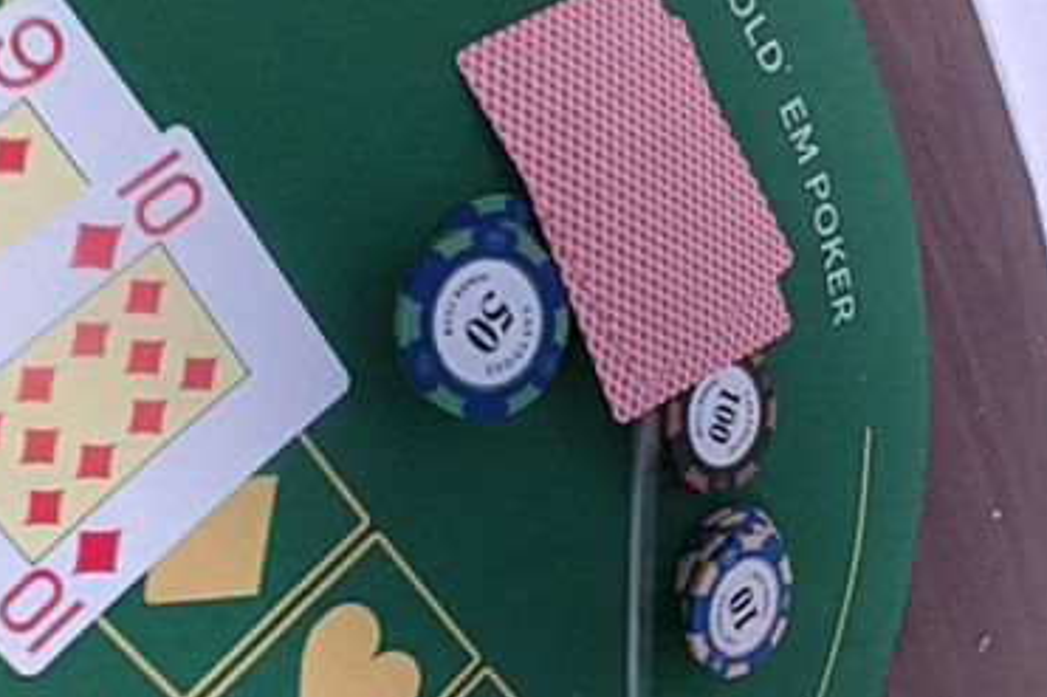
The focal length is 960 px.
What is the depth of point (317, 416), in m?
0.186
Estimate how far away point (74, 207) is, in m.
0.149
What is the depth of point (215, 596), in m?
0.175
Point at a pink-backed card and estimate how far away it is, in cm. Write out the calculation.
Position in the image: (667, 241)
Edges: (557, 7), (717, 368)
Span in pixels = √((717 - 557)² + (368 - 7)²) = 395 px
Actual span ≈ 9.6 cm
Depth = focal length × actual span / span in pixels = 960 × 9.6 / 395 = 23.3 cm
